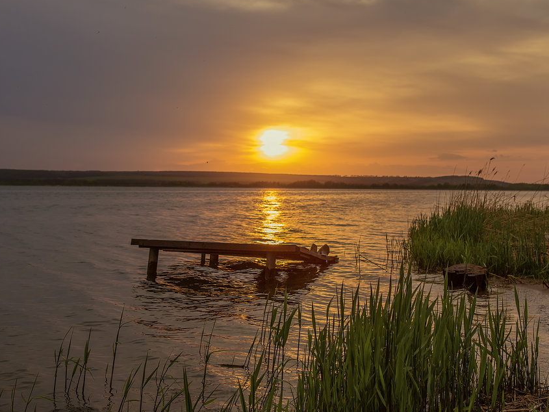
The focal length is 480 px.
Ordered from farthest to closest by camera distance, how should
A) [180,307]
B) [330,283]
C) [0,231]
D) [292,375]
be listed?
[0,231] > [330,283] > [180,307] > [292,375]

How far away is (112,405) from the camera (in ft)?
17.2

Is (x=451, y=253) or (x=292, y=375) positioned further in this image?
(x=451, y=253)

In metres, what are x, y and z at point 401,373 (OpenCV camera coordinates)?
(0.86, 1.13, 3.21)

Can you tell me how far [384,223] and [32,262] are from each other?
21.0 meters

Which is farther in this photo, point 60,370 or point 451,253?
point 451,253

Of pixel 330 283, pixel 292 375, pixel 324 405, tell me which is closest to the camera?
pixel 324 405

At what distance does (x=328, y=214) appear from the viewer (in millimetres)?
43111

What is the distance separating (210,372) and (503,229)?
10.5 metres

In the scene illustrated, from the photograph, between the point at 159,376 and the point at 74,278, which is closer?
the point at 159,376

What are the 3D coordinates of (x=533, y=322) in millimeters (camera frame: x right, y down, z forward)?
(3831, 1721, 6920)

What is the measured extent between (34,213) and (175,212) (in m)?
11.4

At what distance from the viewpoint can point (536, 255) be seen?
1104 cm

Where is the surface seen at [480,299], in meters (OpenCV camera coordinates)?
(4.03, 1.82, 9.19)

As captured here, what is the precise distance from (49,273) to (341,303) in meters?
12.2

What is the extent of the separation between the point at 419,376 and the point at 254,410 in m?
1.25

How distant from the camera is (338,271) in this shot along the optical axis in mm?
13146

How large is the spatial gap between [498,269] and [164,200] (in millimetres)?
67686

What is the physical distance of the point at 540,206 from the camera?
19.9 meters

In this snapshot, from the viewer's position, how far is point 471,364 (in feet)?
12.6

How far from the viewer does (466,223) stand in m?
13.8

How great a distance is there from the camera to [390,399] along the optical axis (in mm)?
3524

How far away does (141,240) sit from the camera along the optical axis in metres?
13.1
